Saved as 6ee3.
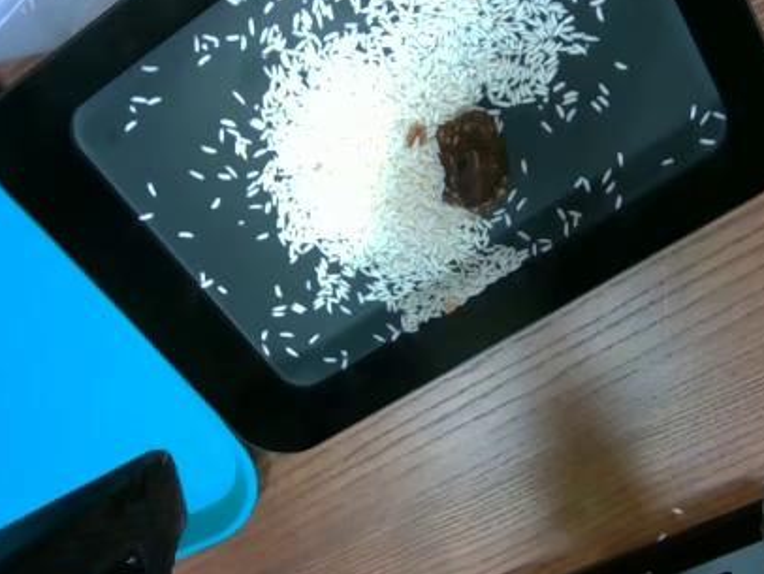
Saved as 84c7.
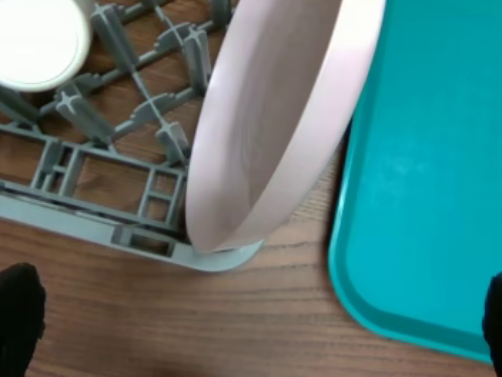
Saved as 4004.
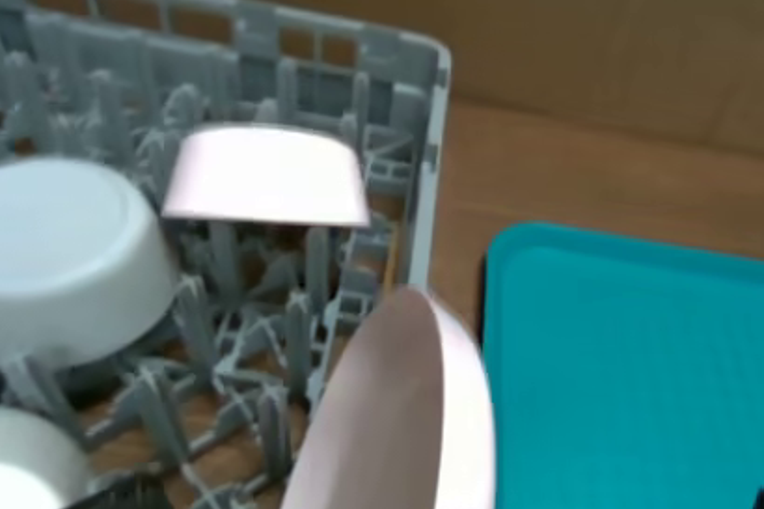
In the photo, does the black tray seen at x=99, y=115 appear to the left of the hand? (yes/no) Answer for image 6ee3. yes
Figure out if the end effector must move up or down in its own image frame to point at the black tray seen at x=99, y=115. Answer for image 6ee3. up
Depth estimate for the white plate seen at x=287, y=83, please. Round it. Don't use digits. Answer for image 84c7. twenty-four centimetres
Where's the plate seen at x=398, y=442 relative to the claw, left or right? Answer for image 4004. left
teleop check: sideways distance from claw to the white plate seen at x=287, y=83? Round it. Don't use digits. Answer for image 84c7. one centimetre right
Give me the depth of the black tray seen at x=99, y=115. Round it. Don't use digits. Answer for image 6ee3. twenty-six centimetres
